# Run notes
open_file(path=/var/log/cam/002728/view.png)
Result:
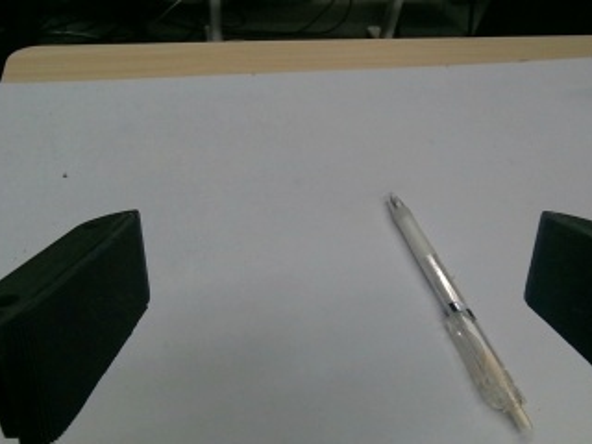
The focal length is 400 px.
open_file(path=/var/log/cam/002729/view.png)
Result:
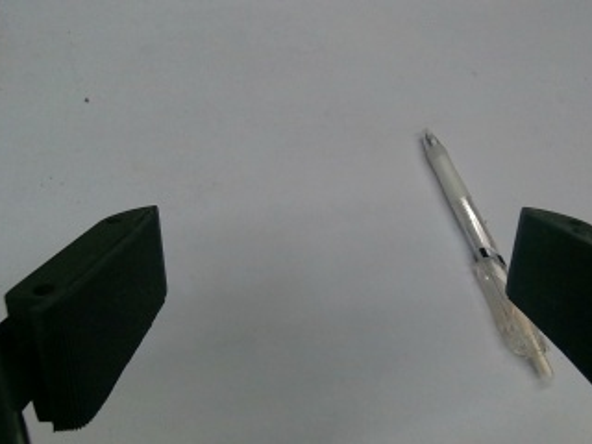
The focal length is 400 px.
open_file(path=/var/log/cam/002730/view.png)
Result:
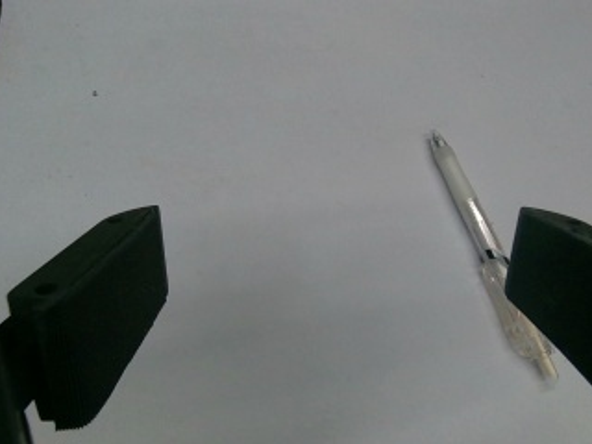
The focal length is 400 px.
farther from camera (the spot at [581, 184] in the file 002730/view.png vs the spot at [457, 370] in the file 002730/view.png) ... the spot at [581, 184] in the file 002730/view.png
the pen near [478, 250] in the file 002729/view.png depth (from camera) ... 20.7 cm
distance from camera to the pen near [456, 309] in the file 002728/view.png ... 21.2 cm
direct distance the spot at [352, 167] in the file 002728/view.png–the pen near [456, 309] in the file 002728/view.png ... 12.3 cm
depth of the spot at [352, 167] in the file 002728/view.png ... 28.8 cm
